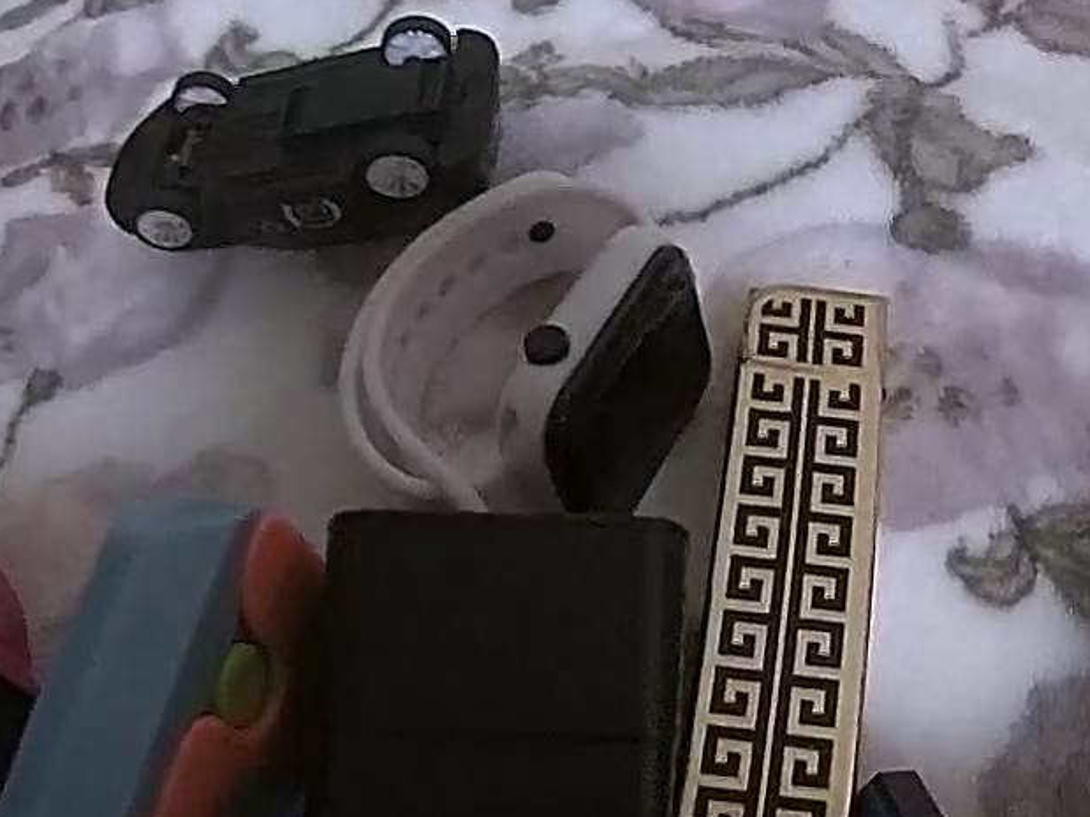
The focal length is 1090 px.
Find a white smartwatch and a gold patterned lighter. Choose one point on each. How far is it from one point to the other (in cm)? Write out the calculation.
White smartwatch: at (543, 365), depth ≈ 12.7 cm
Gold patterned lighter: at (780, 567), depth ≈ 12.9 cm
Difference across the image ≈ 3.7 cm
Depth difference = 12.9 - 12.7 = 0.2 cm
Total distance = √(difference across the image² + depth difference²) = √(3.7² + 0.2²) = 3.7 cm
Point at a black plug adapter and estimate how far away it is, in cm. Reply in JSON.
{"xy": [499, 735], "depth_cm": 10.9}
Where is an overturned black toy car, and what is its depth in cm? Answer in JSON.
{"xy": [314, 145], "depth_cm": 16.7}
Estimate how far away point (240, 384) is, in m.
0.172
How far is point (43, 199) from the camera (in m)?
0.205
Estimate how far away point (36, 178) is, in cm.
21.0
